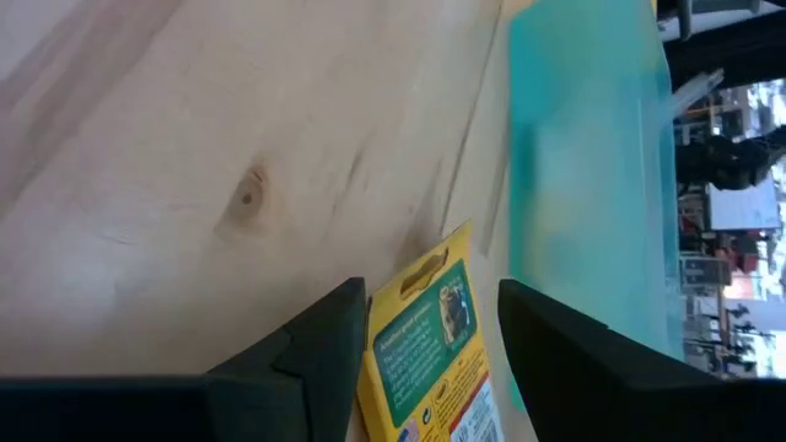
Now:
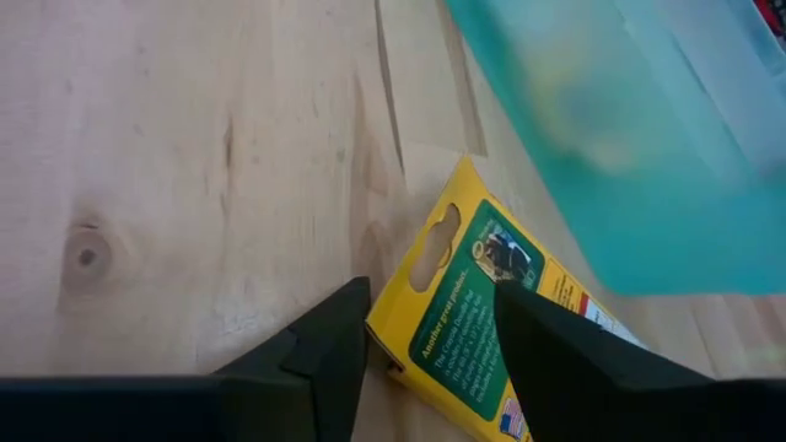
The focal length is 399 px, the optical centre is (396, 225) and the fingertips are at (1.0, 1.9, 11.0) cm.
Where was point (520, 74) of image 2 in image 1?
[535, 213]
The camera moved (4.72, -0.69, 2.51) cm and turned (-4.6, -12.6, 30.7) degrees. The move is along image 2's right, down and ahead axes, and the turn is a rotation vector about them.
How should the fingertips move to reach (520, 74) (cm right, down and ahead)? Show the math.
In image 1: (535, 213)
Lens distortion: small
Corrected for the turn = (535, 213) rotated by (4.6, 12.6, -30.7) degrees = (603, 77)
Shift in x = 603 - 520 = 83 px
Pixels from centre = 603 - 396 = 207 px
Depth = (focal length * move right - pixels from centre * move ahead) / shift = (399 * 4.72 - 207 * 2.51) / 83 = (1883.28 - 519.57) / 83 = 1363.71 / 83 = 16.4 cm
Right of the camera = (x - centre x) * depth / focal length = (520 - 396) * 16.4 / 399 = 5.1 cm
Down from the camera = (y - centre y) * depth / focal length = (74 - 225) * 16.4 / 399 = -6.2 cm
Offset = (right, down, depth) - fingertips = (5.1, -6.2, 16.4) - (1.0, 1.9, 11.0) = (4.1, -8.1, 5.4) cm
Between the fingers? no
